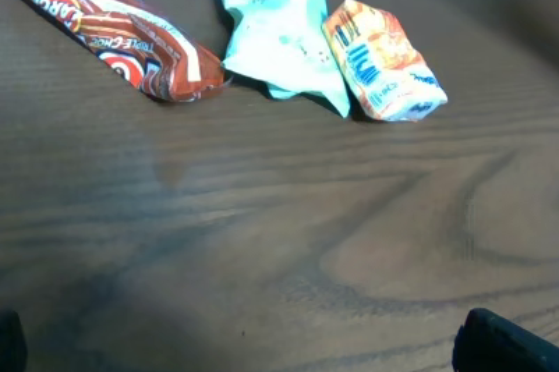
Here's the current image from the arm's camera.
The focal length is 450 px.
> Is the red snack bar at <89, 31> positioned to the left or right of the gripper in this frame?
left
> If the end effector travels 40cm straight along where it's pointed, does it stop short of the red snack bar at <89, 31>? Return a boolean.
false
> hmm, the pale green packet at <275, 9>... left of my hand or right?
right
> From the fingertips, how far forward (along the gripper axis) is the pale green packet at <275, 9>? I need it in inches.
8.1in
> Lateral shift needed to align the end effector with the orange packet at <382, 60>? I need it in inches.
right: 3.2in
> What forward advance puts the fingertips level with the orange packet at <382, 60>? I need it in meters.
0.186m
